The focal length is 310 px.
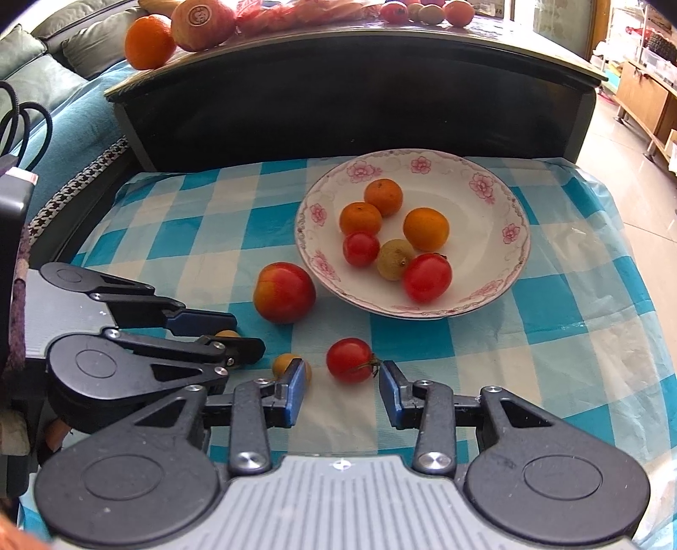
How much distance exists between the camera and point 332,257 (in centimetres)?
23.4

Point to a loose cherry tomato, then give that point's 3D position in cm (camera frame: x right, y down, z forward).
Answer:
(350, 360), at (0.5, 3.8, 18.1)

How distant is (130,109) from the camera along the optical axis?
328mm

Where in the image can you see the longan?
[228, 334]

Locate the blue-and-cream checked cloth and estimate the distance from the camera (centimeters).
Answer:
[549,338], 18.5 centimeters

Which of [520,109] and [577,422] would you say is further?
[520,109]

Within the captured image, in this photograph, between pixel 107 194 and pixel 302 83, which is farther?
pixel 107 194

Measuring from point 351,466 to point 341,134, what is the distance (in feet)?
1.07

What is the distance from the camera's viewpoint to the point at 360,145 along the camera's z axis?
315 mm

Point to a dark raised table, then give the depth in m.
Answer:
[338, 85], 0.262 m

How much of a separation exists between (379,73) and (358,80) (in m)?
0.02

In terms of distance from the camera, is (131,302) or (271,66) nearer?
(131,302)

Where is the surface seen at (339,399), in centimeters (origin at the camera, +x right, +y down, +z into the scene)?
(-0.2, 6.6, 18.9)

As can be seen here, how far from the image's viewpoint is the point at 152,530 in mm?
31

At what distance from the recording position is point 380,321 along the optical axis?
215 millimetres

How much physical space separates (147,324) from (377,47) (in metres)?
0.29

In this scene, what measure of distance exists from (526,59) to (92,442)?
1.178 feet

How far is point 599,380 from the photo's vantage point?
0.519 feet

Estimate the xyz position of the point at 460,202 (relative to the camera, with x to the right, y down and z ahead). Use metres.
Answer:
(0.104, -0.080, 0.254)

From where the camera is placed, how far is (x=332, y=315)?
222 mm

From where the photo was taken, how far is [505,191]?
224 mm
